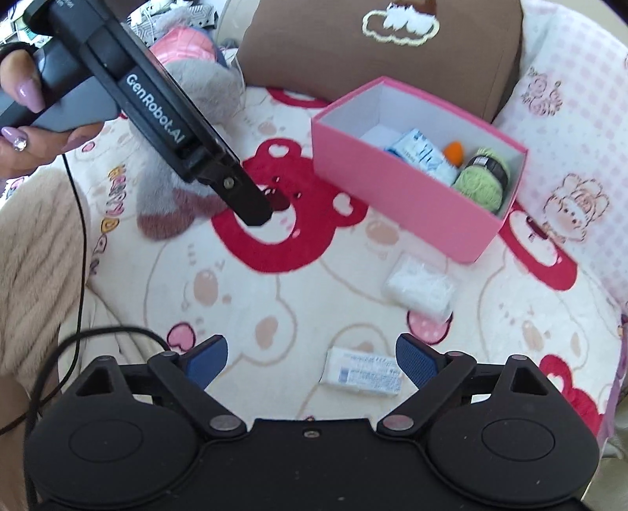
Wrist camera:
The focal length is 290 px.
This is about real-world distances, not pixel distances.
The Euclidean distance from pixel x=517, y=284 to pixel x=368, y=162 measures 269 millimetres.
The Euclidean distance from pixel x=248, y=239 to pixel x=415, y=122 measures 355 millimetres.
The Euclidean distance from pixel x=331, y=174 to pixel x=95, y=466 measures 429 millimetres.
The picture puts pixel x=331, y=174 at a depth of 417 millimetres.
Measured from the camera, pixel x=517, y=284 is 342 millimetres away.
